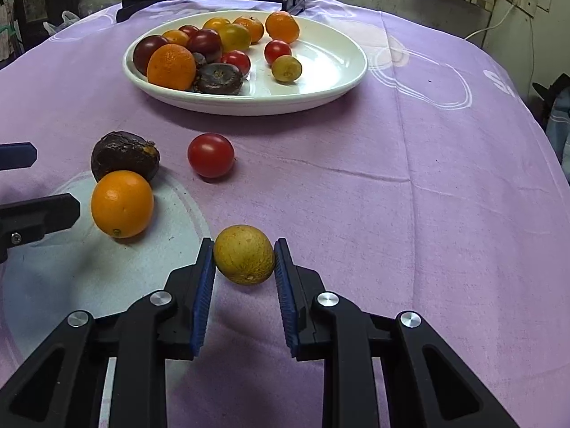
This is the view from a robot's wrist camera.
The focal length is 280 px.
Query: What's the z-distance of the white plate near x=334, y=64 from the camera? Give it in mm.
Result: Roughly 278 mm from the viewpoint.
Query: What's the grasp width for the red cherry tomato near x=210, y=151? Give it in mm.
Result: It's about 30 mm across.
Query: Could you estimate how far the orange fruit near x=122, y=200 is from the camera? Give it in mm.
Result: 134 mm from the camera.
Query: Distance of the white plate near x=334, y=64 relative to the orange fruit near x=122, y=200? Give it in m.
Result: Best guess: 0.26 m.
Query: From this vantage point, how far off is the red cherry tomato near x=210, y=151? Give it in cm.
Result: I'd say 17 cm.
